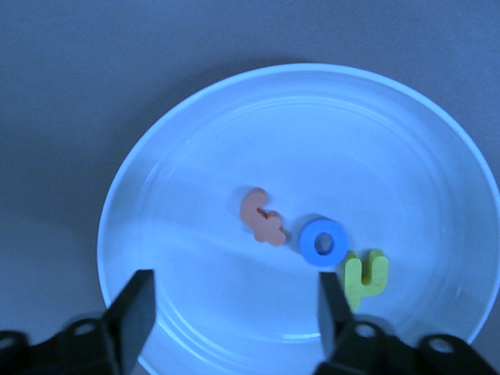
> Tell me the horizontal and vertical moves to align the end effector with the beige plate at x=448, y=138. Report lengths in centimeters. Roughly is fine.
Right: 10 centimetres, up: 6 centimetres.
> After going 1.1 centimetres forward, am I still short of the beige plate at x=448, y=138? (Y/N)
Y.
